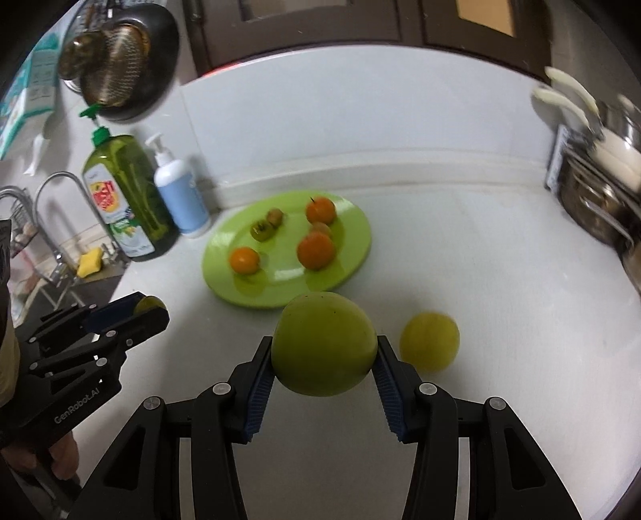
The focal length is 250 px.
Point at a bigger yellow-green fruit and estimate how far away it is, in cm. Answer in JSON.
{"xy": [323, 345], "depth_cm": 9.1}
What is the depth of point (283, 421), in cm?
17.7
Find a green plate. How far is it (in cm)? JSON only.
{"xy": [281, 279], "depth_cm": 27.8}
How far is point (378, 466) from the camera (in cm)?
14.2
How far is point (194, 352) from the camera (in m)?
0.230
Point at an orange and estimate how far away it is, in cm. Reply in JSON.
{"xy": [315, 251], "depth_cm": 25.8}
